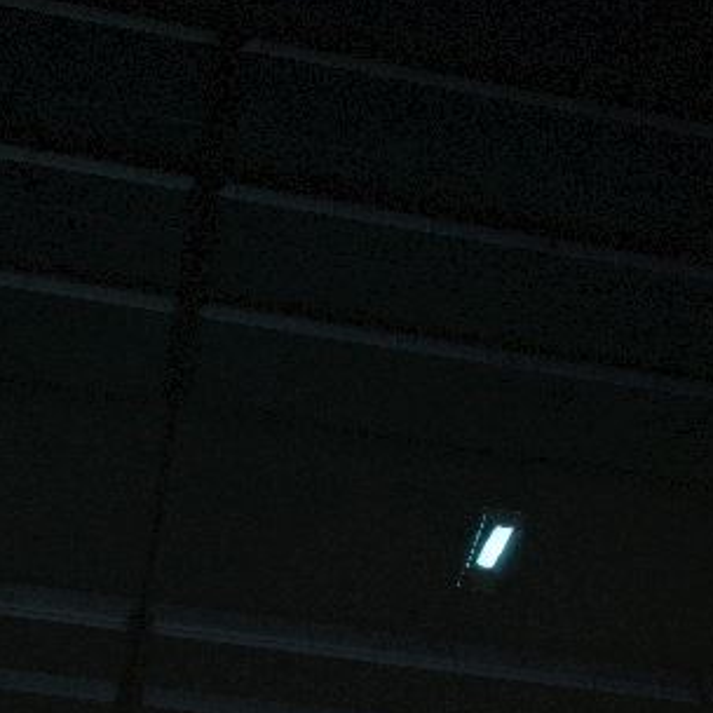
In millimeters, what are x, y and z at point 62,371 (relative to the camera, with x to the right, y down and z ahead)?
(-2400, 104, 5859)

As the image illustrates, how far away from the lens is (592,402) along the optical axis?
6.86 meters

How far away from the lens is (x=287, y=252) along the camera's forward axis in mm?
5951

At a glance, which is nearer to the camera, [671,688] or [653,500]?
[653,500]

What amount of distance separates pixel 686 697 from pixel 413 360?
494 cm

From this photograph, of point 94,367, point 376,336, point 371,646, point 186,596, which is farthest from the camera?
point 371,646

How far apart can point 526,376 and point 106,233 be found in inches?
141

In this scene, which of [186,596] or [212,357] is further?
[186,596]

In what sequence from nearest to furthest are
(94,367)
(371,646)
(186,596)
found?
(94,367)
(186,596)
(371,646)

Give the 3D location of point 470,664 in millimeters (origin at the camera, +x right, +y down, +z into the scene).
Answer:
(1144, 3152, 7659)

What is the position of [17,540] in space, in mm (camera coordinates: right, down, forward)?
(-3171, 1702, 6450)

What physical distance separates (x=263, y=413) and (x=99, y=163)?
2368 millimetres

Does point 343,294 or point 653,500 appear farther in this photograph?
point 653,500

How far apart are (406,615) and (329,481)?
176cm

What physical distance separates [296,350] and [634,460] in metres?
3.16

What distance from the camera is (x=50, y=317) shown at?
5.71 meters

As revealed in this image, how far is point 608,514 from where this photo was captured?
753 cm

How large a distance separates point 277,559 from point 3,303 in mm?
3429

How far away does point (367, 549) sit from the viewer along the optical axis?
718 centimetres

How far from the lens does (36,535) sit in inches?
255

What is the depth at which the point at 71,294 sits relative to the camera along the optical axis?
571 cm

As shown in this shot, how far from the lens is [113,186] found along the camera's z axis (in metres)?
5.54

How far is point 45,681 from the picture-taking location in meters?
6.84
